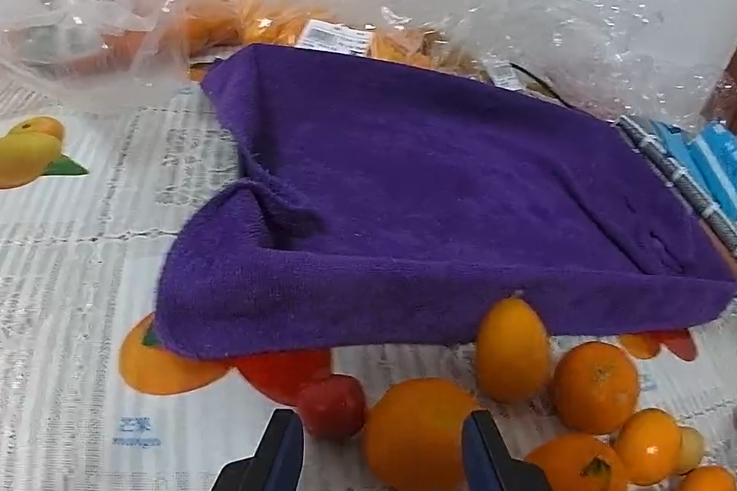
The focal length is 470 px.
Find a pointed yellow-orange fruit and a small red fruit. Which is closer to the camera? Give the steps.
Pointed yellow-orange fruit: at (510, 349), depth ≈ 17.6 cm
Small red fruit: at (332, 402), depth ≈ 15.1 cm
Comparison: 15.1 < 17.6
Closer: small red fruit
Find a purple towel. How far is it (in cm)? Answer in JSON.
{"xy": [428, 201], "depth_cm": 25.7}
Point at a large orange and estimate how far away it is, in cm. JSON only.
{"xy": [420, 437], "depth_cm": 14.0}
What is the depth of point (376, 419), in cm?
14.7
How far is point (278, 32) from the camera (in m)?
0.337
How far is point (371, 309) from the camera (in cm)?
17.7
